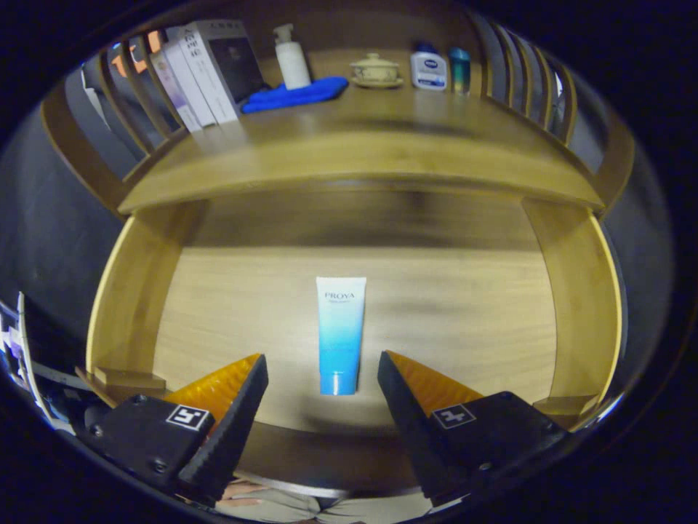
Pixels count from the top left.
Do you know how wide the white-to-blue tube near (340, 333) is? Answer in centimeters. 3.7 cm
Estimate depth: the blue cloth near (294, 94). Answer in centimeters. 23.7 cm
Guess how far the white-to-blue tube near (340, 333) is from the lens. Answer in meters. 0.192 m
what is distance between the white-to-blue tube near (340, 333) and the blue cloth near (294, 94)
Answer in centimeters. 34.5 cm
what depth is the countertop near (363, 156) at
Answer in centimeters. 14.7 cm
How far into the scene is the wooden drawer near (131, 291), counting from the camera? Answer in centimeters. 19.4 cm
